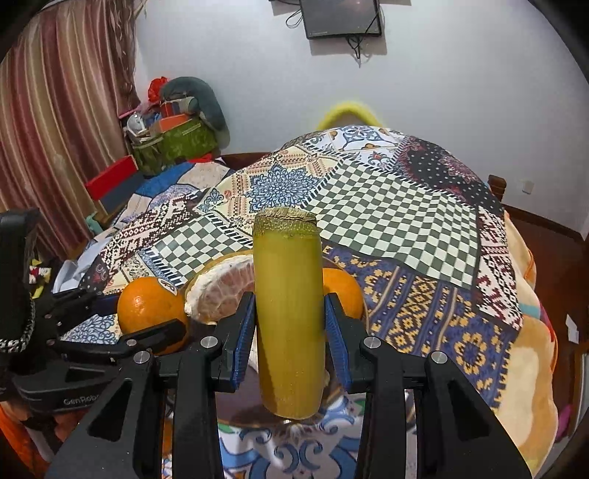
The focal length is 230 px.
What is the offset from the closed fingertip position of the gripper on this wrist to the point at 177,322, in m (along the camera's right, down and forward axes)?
(-0.080, 0.019, 0.013)

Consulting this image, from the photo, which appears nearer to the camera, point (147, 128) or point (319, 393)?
point (319, 393)

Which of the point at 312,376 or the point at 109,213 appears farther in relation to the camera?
the point at 109,213

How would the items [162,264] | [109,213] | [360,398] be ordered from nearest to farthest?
[360,398]
[162,264]
[109,213]

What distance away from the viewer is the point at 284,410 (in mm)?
94

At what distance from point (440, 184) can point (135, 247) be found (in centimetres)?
54.7

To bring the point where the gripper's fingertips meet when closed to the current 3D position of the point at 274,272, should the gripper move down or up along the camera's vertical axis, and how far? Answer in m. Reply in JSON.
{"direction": "up", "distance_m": 0.024}

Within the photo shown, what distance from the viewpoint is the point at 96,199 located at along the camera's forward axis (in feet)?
2.477

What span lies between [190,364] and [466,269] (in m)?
0.279

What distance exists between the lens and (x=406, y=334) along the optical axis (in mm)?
164

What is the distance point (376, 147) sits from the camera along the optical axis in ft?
1.351

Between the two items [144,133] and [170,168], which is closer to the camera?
[170,168]

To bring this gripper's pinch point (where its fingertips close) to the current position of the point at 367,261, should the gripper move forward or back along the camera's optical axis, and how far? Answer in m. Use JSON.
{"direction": "forward", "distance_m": 0.119}

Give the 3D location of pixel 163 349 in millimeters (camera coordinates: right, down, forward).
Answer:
(-83, 70, 125)

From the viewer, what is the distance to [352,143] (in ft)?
1.392

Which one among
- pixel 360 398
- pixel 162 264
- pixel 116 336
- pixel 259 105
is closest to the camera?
pixel 360 398

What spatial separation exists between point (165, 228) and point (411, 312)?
365 mm

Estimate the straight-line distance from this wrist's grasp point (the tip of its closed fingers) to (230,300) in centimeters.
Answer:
7.5

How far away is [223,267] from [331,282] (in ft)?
0.287

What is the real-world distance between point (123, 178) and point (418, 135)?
5.064ft

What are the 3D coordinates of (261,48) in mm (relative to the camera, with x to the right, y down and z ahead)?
(-152, -1155, 971)

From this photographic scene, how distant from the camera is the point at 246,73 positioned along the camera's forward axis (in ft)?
3.681

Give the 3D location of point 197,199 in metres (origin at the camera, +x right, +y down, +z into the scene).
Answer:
(-0.163, -0.082, 0.389)

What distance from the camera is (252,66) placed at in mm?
1079

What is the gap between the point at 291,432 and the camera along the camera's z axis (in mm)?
121

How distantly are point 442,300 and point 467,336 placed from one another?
45 millimetres

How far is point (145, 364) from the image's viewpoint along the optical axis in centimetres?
6.1
